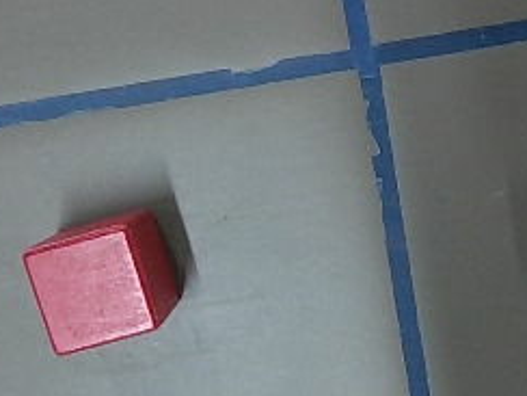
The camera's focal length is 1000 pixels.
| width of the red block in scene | 6.3 centimeters. |
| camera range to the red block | 43.5 centimeters. |
